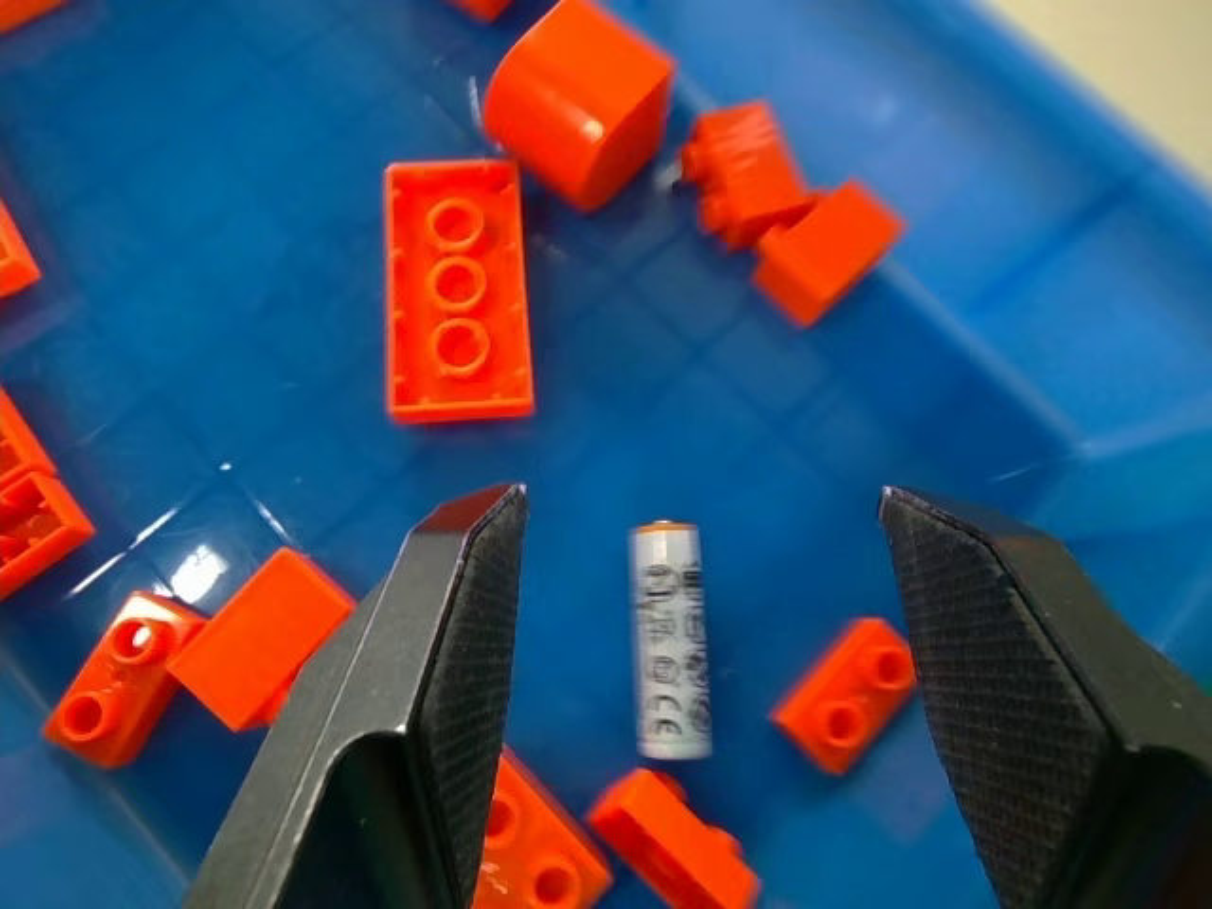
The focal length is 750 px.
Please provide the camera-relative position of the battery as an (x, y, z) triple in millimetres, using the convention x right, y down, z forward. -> 15, 25, 155
